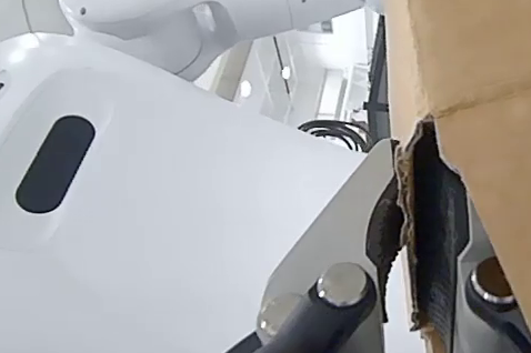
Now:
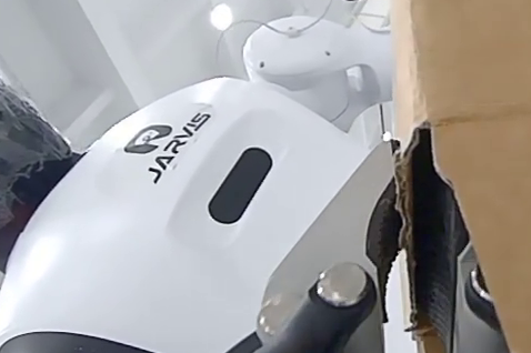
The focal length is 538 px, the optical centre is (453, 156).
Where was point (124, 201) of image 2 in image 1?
out of view
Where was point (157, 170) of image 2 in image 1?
out of view
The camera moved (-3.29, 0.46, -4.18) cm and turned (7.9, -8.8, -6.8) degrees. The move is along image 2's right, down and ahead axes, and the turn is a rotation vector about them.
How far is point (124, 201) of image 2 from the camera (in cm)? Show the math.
Same point in image 1: out of view, so can't triangulate
Depth ≈ 36.0 cm
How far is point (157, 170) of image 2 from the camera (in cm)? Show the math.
Same point in image 1: out of view, so can't triangulate
Depth ≈ 36.8 cm
